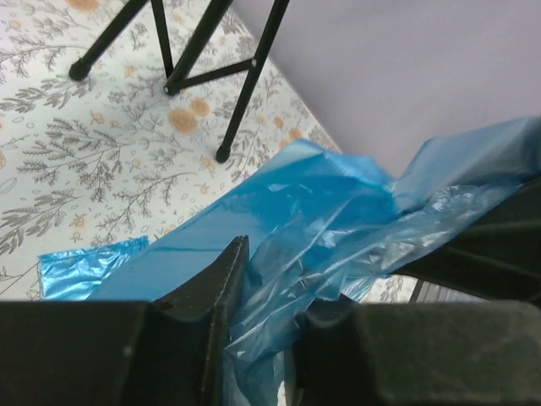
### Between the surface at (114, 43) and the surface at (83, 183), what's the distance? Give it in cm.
20.6 centimeters.

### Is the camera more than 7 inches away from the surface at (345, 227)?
Nope.

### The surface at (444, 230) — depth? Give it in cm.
12.1 centimeters.

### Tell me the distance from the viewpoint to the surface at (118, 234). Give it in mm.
357 millimeters.

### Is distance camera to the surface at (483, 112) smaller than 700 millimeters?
Yep.

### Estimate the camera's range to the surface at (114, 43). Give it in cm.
43.4 centimeters.

